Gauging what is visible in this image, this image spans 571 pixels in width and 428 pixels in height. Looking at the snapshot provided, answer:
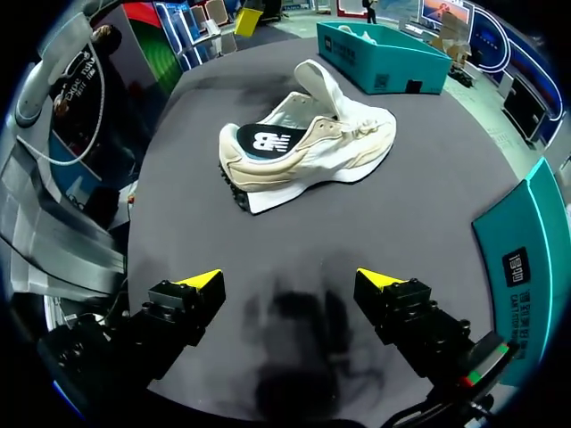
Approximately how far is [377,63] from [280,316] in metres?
0.508

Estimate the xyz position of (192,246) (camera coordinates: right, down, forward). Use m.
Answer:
(-0.150, 0.064, 0.261)

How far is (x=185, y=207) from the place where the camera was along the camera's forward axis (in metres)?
0.296

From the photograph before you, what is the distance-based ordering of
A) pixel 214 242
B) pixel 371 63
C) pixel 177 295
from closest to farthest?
pixel 177 295 < pixel 214 242 < pixel 371 63

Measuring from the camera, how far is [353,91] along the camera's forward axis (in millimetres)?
393

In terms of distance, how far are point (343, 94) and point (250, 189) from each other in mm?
339

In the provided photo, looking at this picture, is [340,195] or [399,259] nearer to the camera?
[399,259]

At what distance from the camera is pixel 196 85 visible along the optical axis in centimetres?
55.6

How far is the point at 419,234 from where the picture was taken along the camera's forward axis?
223 mm

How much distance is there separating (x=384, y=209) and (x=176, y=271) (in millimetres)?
328

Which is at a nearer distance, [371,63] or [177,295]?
[177,295]

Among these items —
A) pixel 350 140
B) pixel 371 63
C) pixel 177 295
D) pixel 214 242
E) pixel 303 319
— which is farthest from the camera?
pixel 371 63

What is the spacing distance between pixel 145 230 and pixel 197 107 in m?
0.376

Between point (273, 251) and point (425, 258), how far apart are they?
21.5 centimetres

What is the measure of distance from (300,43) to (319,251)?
0.931 meters

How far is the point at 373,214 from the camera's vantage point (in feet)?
0.815

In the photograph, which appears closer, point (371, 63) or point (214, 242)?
point (214, 242)

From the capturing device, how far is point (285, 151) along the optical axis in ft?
0.710

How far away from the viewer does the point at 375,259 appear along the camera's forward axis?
22.1 cm

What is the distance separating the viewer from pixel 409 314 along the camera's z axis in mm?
58

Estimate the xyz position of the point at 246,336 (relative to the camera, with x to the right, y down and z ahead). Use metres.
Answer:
(-0.054, 0.168, 0.194)

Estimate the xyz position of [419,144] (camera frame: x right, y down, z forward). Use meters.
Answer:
(0.257, -0.118, 0.294)

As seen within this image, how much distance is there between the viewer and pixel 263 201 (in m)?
0.260
